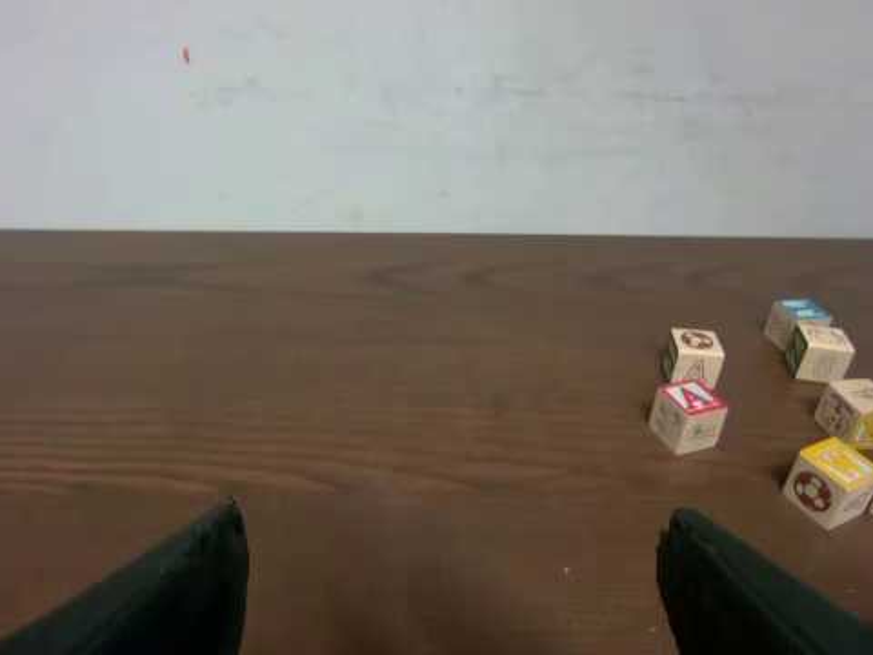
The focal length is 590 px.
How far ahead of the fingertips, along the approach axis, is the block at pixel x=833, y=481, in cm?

15.9 cm

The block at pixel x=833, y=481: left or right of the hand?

right

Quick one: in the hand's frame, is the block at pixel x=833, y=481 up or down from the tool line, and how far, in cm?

down 12.5 cm

